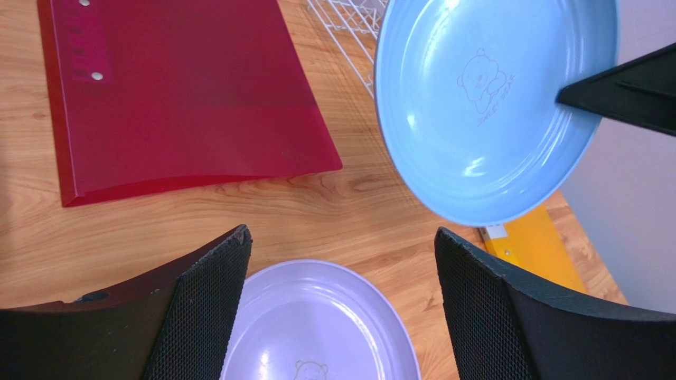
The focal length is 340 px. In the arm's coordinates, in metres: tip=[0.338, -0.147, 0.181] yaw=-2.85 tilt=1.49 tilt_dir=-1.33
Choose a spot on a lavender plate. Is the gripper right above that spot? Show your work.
Lavender plate: pixel (320, 331)
Spot straight below the gripper: (235, 322)
Gap right in the image ≈ 0.070 m
Gap up in the image ≈ -0.001 m
Image right, in the arm's axes = (cos(yaw), sin(yaw)) = (cos(-2.85), sin(-2.85)) = (-0.958, -0.287)
Image up, in the arm's axes = (-sin(yaw), cos(yaw)) = (0.287, -0.958)
Move = gap right × image right + gap up × image up = 0.070 × (-0.958, -0.287) + (-0.001) × (0.287, -0.958) = (-0.067, -0.019) m
Goal = tip + move = (0.338, -0.147) + (-0.067, -0.019) = (0.271, -0.166) m
Distance to move = √((-0.067)² + (-0.019)²) = 0.070 m
Lined up (within 0.02 m)? 0.070 ≥ 0.02, so no
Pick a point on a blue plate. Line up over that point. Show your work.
Blue plate: pixel (479, 58)
Spot straight below the gripper: (235, 322)
Gap right in the image ≈ 0.087 m
Gap up in the image ≈ 0.143 m
Image right, in the arm's axes = (cos(yaw), sin(yaw)) = (cos(-2.85), sin(-2.85)) = (-0.958, -0.287)
Image up, in the arm's axes = (-sin(yaw), cos(yaw)) = (0.287, -0.958)
Move = gap right × image right + gap up × image up = 0.087 × (-0.958, -0.287) + 0.143 × (0.287, -0.958) = (-0.042, -0.162) m
Goal = tip + move = (0.338, -0.147) + (-0.042, -0.162) = (0.296, -0.309) m
Distance to move = √((-0.042)² + (-0.162)²) = 0.167 m
Lined up already (within 0.02 m)? 0.167 ≥ 0.02, so no
